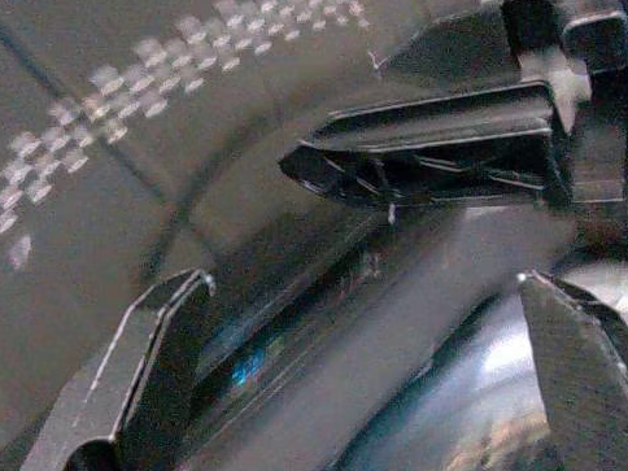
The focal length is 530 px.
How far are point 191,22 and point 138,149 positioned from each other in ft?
0.23

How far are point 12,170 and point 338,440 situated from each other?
25.2 centimetres

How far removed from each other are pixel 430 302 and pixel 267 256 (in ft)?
0.40

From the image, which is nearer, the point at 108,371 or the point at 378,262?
the point at 108,371

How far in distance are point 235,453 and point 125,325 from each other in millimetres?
257

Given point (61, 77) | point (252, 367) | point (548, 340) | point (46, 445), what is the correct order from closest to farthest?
point (46, 445), point (548, 340), point (61, 77), point (252, 367)

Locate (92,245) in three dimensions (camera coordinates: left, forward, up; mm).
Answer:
(107, 259, -5)

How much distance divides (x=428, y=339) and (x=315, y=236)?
4.50 inches

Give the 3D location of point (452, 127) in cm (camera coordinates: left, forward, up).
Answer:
(-3.0, 11.3, 2.3)

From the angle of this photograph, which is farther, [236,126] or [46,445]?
[236,126]

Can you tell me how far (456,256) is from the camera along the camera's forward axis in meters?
0.37

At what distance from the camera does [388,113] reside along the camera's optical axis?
13.3 cm

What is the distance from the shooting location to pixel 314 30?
0.30m

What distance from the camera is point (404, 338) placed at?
0.36 metres

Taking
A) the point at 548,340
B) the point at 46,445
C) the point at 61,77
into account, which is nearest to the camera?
the point at 46,445

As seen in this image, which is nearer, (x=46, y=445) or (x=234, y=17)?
(x=46, y=445)

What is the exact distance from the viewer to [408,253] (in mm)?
347

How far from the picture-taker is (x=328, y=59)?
310 millimetres

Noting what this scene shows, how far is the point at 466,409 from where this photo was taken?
37.5cm

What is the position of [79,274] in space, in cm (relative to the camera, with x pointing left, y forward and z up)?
(11.2, 25.8, -1.9)

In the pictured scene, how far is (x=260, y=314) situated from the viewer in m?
0.32

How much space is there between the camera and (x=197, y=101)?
0.28 meters

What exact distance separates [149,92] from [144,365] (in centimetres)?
21.5
